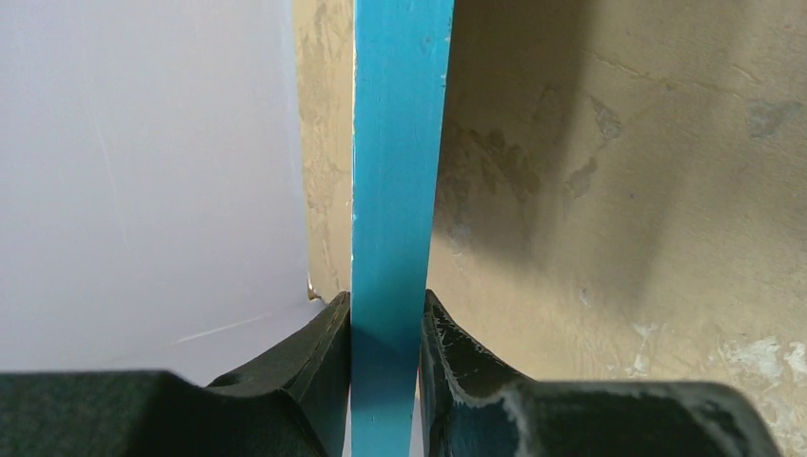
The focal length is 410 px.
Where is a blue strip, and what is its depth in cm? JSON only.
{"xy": [402, 28], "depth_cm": 8.2}
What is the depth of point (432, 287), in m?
0.393
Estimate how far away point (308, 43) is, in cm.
50.3
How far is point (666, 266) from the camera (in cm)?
21.4
